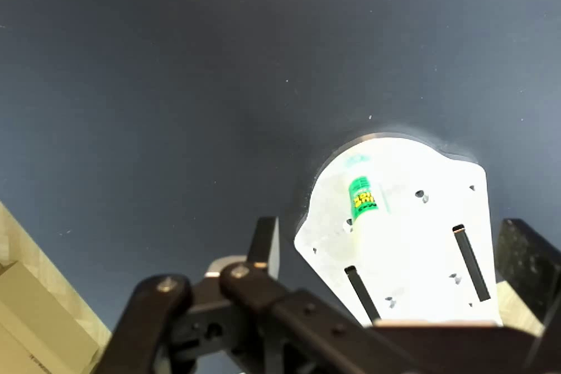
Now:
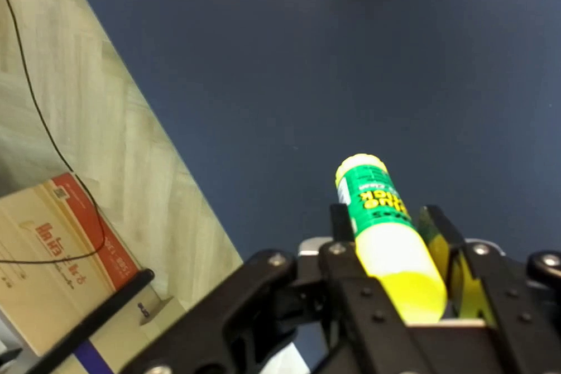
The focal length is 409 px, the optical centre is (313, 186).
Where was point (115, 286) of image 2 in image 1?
out of view
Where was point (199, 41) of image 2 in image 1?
out of view
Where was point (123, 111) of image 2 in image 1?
out of view
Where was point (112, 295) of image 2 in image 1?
out of view
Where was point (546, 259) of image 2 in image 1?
on the gripper
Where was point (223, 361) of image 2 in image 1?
on the gripper
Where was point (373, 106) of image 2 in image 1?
out of view
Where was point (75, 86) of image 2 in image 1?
out of view
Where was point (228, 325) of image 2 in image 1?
on the gripper
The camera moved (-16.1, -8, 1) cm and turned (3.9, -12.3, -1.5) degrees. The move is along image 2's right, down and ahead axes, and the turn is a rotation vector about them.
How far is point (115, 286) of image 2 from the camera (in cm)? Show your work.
In image 1: out of view, so can't triangulate
Depth by eye: about 136.2 cm
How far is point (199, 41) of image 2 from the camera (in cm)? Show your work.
In image 1: out of view, so can't triangulate
Depth by eye: about 38.0 cm
